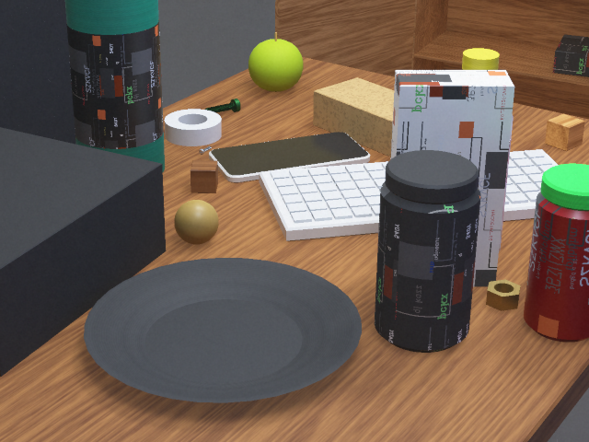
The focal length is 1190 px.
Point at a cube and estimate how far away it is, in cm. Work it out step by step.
Location: (203, 177)
Edges: (204, 160), (204, 192)
Size in the image = 192 - 160 = 32 px
Real size ~ 3.2 cm
Distance from the camera = focal length * real size / size in the image = 1190 * 3.2 / 32 = 119.0 cm
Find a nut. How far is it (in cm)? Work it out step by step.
Location: (502, 295)
Edges: (486, 293), (518, 297)
Size in the image = sqrt((518 - 486)**2 + (297 - 293)**2) = 32 px
Real size ~ 2.6 cm
Distance from the camera = focal length * real size / size in the image = 1190 * 2.6 / 32 = 96.7 cm
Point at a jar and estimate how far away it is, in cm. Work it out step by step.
Location: (426, 250)
Edges: (423, 352), (432, 151)
Size in the image = sqrt((432 - 423)**2 + (352 - 151)**2) = 201 px
Real size ~ 15.2 cm
Distance from the camera = focal length * real size / size in the image = 1190 * 15.2 / 201 = 90.0 cm
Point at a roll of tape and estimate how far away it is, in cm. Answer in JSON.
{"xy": [192, 127], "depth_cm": 126.7}
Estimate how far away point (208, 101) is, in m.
1.391
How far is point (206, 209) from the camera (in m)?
1.049
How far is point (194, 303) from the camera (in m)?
0.965
